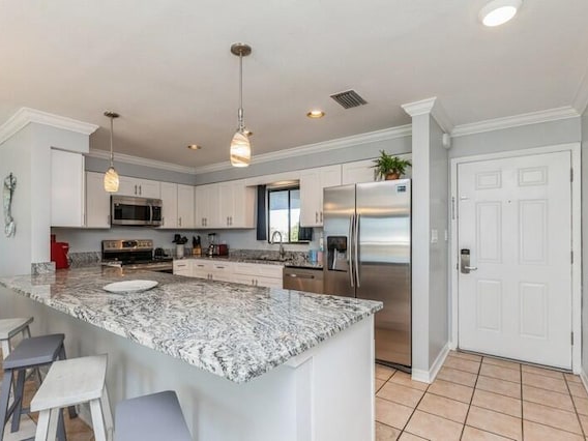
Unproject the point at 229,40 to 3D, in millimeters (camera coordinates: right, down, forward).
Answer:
(-377, -1040, 1867)

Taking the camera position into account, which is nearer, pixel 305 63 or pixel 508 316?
pixel 305 63

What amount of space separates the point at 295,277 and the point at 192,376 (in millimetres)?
2382

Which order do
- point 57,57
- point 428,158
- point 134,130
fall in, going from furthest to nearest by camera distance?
point 134,130 → point 428,158 → point 57,57

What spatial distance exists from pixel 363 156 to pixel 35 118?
130 inches

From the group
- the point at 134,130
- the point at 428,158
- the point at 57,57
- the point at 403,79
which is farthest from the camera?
the point at 134,130

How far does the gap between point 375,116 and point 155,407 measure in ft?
9.46

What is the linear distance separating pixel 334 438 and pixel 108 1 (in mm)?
2240

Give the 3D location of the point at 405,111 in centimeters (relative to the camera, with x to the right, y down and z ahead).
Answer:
(99, -98, 296)

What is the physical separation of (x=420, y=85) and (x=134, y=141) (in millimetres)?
3177

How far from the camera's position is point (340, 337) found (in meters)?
1.44

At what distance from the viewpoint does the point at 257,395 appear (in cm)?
124

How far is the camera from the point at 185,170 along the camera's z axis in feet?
17.7

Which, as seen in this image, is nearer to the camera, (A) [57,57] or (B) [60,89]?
(A) [57,57]

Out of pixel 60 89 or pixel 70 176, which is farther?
pixel 70 176

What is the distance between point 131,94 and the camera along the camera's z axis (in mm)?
2543

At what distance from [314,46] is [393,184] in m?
1.52

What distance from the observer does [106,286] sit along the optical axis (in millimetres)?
2036

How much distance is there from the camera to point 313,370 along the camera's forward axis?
1.24 meters

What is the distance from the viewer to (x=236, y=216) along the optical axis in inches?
195

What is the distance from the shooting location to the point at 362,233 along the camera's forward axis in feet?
10.5

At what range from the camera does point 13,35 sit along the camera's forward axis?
1751mm

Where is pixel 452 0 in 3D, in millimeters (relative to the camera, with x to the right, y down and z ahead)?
(763, -1060, 1604)
